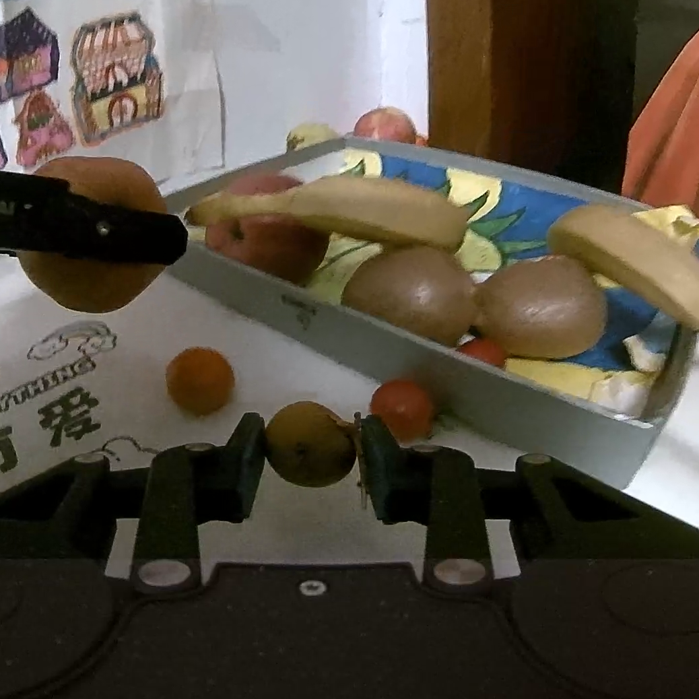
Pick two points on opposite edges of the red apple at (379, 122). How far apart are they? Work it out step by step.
True size ≈ 5.9 cm
Endpoints: (358, 120), (414, 127)
Size in pixels = √((414 − 358)² + (127 − 120)²) = 56 px
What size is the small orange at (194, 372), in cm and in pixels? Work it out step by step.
True size ≈ 3.1 cm
Endpoints: (181, 352), (219, 409)
Size in pixels = √((219 − 181)² + (409 − 352)²) = 69 px
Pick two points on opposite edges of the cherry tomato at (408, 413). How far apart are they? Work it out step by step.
True size ≈ 2.8 cm
Endpoints: (381, 385), (429, 434)
Size in pixels = √((429 − 381)² + (434 − 385)²) = 69 px
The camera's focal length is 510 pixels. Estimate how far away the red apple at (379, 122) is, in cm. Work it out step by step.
Distance = focal length × true size / size in pixels = 510 × 5.9 / 56 = 53.7 cm
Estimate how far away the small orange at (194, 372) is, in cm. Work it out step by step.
Distance = focal length × true size / size in pixels = 510 × 3.1 / 69 = 22.9 cm
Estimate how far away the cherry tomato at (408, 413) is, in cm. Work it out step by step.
Distance = focal length × true size / size in pixels = 510 × 2.8 / 69 = 20.7 cm
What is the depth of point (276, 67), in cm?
46.1
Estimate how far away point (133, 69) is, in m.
0.365
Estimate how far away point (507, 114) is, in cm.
49.9
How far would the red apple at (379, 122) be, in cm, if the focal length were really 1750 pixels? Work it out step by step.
Distance = focal length × true size / size in pixels = 1750 × 5.9 / 56 = 184.4 cm
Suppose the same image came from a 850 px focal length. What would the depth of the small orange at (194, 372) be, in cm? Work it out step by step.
Distance = focal length × true size / size in pixels = 850 × 3.1 / 69 = 38.2 cm
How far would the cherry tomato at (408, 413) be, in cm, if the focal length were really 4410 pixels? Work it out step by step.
Distance = focal length × true size / size in pixels = 4410 × 2.8 / 69 = 179.0 cm
